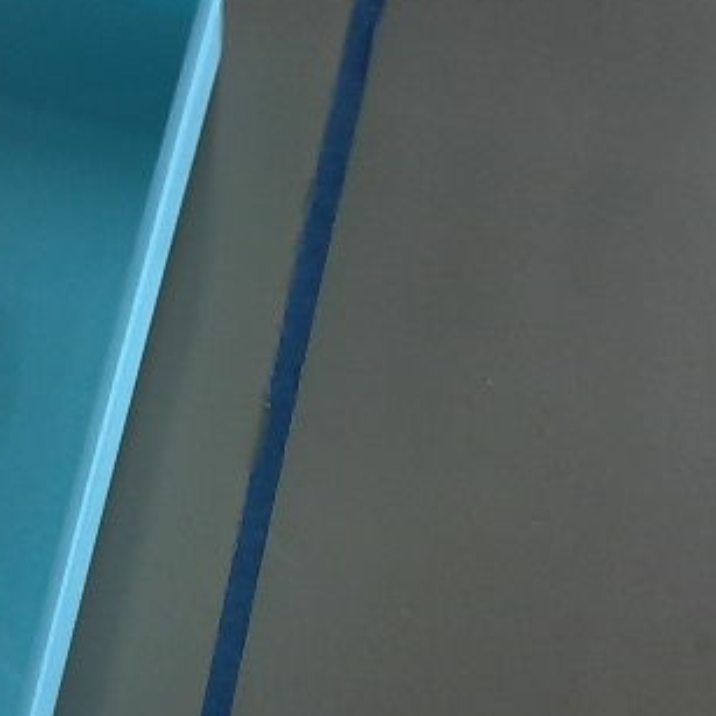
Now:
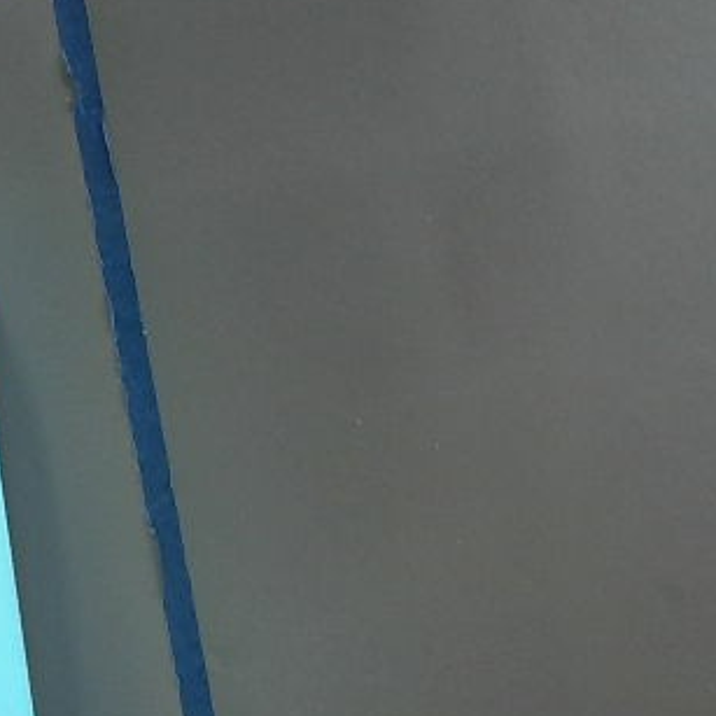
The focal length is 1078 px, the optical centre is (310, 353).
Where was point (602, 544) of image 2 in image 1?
[661, 579]
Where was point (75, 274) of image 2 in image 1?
[297, 149]
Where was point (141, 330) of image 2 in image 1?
[334, 223]
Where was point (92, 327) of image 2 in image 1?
[291, 203]
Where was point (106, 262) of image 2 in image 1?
[328, 150]
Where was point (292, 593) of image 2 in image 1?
[370, 511]
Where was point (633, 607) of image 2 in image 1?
[664, 645]
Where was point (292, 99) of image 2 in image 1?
[555, 71]
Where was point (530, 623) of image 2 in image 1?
[568, 623]
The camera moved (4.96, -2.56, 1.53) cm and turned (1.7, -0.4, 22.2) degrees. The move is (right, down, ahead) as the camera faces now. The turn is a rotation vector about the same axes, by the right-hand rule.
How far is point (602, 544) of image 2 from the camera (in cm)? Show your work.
Match in image 1: (661, 579)
Lens distortion: small
Without the rotation = (661, 579) rotated by (-1.7, 0.4, -22.2) degrees = (737, 460)
Disparity in x = 737 - 602 = 135 px
Pixels from centre = 737 - 310 = 427 px
Depth = (focal length × move right - pixels from centre × move ahead) / disparity = (1078 × 4.96 - 427 × 1.53) / 135 = (5346.88 - 653.31) / 135 = 4693.57 / 135 = 34.8 cm
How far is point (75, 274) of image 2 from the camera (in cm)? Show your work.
Match in image 1: (297, 149)
Lens distortion: small
Without the rotation = (297, 149) rotated by (-1.7, 0.4, -22.2) degrees = (235, 200)
Disparity in x = 235 - 75 = 160 px
Pixels from centre = 235 - 310 = -75 px
Depth = (focal length × move right - pixels from centre × move ahead) / disparity = (1078 × 4.96 - (-75) × 1.53) / 160 = (5346.88 - (-114.75)) / 160 = 5461.63 / 160 = 34.1 cm
